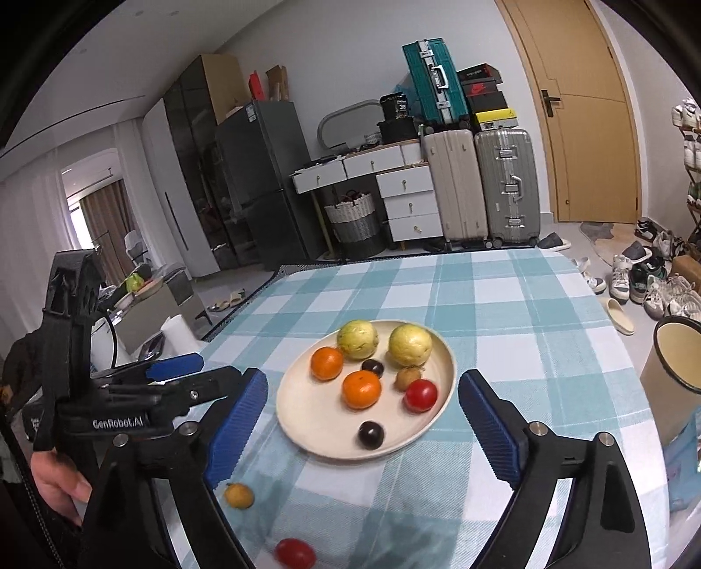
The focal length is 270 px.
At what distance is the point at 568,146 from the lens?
153.4 centimetres

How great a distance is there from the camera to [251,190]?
2.188 m

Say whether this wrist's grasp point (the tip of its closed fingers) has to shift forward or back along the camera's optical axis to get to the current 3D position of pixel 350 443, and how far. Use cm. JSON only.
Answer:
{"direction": "forward", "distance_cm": 12.2}

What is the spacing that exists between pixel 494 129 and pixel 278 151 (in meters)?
1.707

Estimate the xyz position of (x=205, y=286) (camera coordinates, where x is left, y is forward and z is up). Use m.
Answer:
(1.959, 2.936, 0.202)

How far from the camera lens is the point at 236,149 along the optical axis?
1984mm

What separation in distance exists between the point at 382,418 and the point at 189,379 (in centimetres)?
20.5

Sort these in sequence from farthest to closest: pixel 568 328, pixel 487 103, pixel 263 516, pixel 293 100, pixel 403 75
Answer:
pixel 293 100, pixel 403 75, pixel 487 103, pixel 568 328, pixel 263 516

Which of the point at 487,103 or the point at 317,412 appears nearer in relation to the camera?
the point at 317,412

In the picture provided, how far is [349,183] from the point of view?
2073 millimetres

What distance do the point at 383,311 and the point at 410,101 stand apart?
1986 mm

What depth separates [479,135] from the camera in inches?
55.39

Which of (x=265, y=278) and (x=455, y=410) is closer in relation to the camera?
(x=455, y=410)

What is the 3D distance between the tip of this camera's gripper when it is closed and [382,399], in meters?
0.186

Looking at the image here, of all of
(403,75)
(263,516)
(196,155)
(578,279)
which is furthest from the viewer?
(196,155)

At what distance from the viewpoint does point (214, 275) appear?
10.493ft

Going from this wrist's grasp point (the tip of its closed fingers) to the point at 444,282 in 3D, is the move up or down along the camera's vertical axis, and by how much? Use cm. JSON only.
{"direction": "up", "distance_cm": 7.5}

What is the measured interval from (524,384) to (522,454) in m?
0.242

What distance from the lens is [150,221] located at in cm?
267.1

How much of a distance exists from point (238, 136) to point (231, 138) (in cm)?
10.9

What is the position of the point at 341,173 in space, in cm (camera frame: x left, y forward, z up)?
(16.8, 187.9, 98.4)

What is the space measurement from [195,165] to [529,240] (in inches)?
133.97

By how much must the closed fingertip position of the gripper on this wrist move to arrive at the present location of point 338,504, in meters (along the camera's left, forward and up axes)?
(0.024, 0.070, -0.152)

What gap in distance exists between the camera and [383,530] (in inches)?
6.59

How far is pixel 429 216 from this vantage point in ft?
6.081

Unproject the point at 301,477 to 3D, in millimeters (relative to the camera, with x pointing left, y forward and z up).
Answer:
(64, 232, -182)

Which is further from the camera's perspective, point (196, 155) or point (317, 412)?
point (196, 155)
